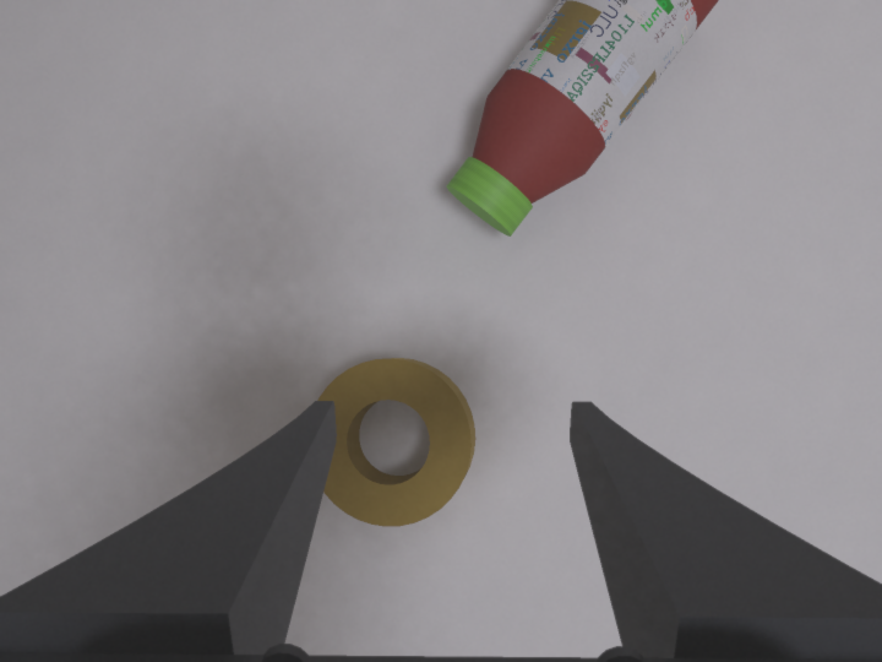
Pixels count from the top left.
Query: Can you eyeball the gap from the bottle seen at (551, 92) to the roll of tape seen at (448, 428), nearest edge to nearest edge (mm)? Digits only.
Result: 58
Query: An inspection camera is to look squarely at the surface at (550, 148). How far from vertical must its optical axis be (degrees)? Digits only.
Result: 37
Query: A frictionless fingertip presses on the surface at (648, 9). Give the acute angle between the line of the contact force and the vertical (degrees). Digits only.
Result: 21
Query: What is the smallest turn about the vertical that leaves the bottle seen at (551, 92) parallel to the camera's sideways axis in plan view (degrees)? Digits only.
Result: 52
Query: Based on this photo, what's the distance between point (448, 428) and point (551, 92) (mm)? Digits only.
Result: 124
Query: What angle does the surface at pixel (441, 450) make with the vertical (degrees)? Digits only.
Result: 90
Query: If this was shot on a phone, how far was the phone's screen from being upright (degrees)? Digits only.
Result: 82
